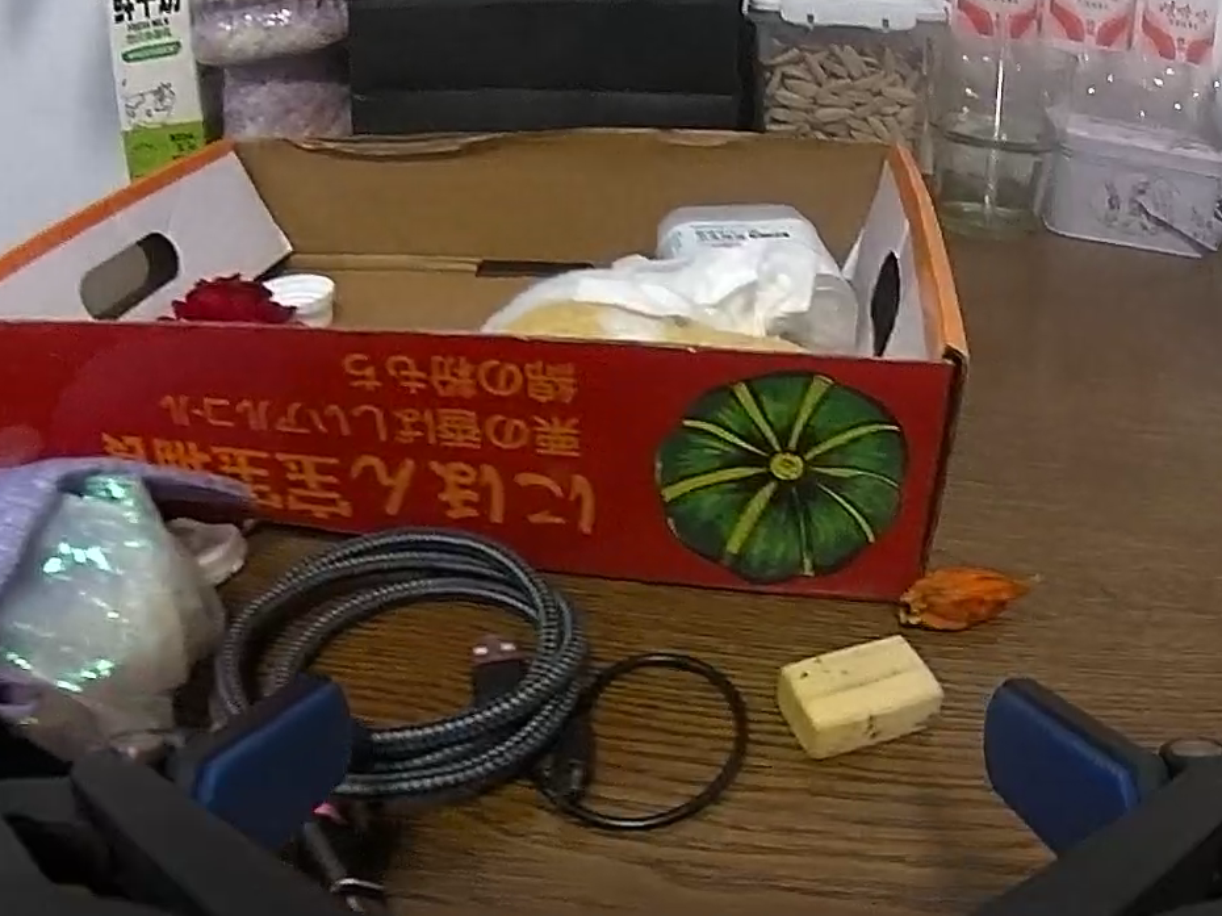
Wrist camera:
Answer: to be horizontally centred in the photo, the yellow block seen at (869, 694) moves left.
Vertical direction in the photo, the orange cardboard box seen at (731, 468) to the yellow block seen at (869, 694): down.
